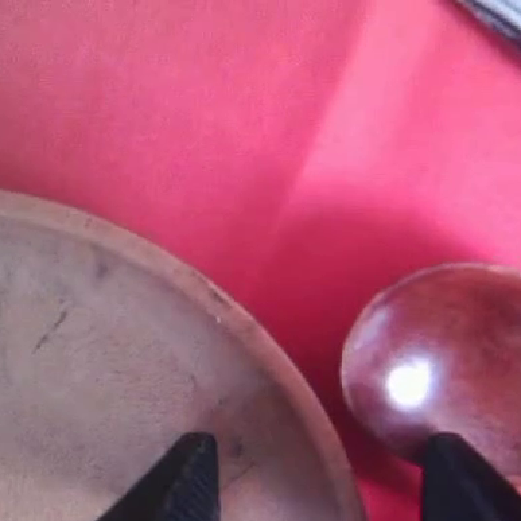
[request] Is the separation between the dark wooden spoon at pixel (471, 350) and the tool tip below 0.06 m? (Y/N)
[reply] Y.
